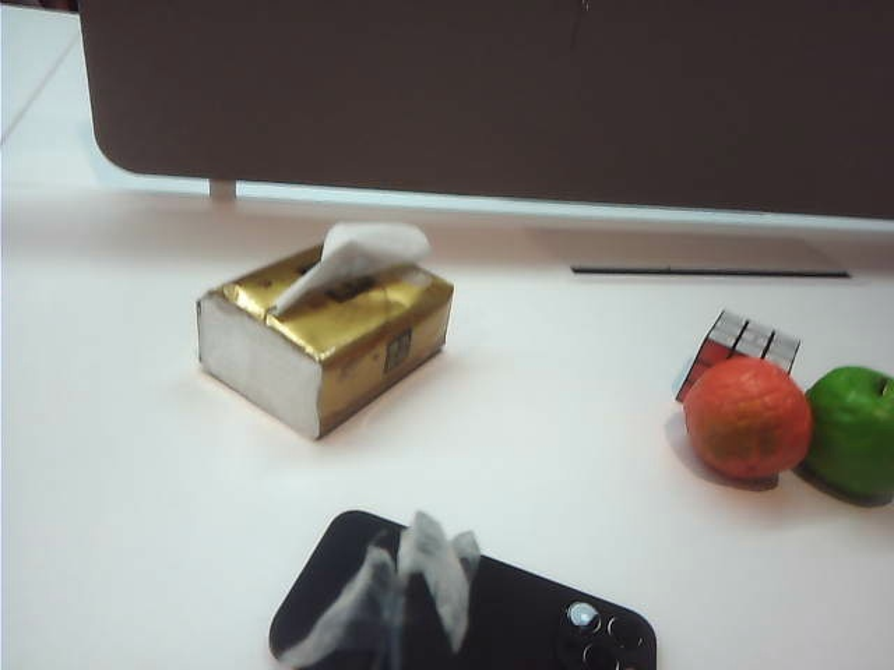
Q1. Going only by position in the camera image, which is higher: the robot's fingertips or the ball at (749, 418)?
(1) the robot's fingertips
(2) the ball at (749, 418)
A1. 2

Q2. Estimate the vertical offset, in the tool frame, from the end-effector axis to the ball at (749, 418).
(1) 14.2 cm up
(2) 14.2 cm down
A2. 2

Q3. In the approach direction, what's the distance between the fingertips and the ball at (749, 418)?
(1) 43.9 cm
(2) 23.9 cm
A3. 2

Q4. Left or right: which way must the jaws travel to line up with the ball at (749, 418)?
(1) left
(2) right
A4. 2

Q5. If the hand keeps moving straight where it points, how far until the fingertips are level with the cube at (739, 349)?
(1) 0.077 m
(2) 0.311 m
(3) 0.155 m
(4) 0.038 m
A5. 2

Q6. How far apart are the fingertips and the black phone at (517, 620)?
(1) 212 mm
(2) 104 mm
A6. 1

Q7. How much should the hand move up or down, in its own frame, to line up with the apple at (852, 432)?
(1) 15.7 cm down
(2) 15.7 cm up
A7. 1

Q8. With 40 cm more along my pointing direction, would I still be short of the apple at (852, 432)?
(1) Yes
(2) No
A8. 2

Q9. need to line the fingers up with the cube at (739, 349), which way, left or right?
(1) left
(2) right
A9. 2

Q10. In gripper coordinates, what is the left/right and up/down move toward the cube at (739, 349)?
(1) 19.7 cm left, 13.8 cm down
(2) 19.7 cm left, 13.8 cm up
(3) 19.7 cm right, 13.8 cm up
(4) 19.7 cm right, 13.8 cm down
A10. 4

